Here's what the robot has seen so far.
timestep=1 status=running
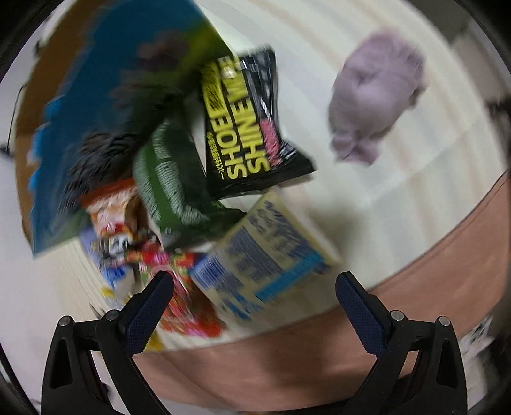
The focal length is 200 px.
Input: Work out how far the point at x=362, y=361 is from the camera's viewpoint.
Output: 7.5 inches
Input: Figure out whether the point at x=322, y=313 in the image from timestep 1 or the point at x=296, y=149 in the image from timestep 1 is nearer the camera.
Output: the point at x=296, y=149 in the image from timestep 1
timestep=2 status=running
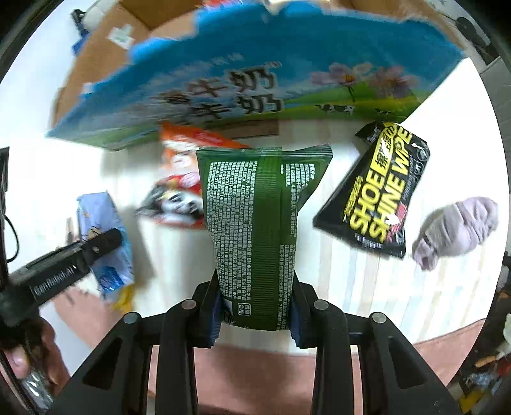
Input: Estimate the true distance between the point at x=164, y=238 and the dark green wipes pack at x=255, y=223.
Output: 4.7 inches
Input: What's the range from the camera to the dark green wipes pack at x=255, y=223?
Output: 2.9 inches
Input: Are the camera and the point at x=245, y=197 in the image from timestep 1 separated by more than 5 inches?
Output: yes
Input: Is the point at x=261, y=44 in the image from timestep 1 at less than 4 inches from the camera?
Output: no
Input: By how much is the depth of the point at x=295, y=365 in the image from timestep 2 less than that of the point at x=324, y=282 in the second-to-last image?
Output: 1.5 inches
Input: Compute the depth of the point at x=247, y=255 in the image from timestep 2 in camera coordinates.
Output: 3.0 inches
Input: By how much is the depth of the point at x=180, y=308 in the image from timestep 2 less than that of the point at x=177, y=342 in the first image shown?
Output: 7.7 inches
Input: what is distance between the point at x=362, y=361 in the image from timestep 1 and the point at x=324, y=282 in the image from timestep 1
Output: 6.4 inches
